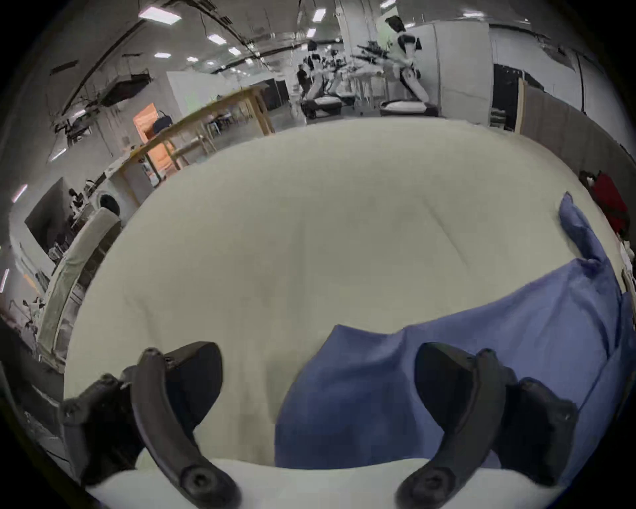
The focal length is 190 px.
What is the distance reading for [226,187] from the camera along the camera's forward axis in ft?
1.30

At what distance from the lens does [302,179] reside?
33.3 centimetres

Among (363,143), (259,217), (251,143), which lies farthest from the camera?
(251,143)

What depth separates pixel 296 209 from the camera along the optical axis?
0.27 metres

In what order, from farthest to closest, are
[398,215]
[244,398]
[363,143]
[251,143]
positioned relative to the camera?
1. [251,143]
2. [363,143]
3. [398,215]
4. [244,398]

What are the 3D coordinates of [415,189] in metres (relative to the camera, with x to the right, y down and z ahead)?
(0.151, -0.102, 0.255)

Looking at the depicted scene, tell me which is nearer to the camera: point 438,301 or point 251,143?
point 438,301

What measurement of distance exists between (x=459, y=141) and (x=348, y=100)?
4.17m

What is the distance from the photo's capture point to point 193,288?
0.21m

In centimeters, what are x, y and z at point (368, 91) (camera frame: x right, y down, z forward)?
(96.3, -316.6, 266.2)

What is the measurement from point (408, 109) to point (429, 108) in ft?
0.91

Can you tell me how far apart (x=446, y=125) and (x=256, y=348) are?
90.3 cm

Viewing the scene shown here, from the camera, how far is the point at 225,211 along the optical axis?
1.040 ft

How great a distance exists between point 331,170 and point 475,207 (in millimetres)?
261

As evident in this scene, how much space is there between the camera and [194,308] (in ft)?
0.62

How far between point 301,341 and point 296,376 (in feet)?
0.10

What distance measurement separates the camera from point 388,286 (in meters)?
0.17

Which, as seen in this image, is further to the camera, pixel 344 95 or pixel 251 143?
pixel 344 95

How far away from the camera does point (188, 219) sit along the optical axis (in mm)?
340

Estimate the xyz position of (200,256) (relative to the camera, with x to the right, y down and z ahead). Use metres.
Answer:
(-0.177, 0.002, 0.248)

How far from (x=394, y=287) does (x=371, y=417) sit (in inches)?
4.42

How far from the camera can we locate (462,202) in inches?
8.69

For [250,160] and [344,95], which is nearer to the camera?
[250,160]
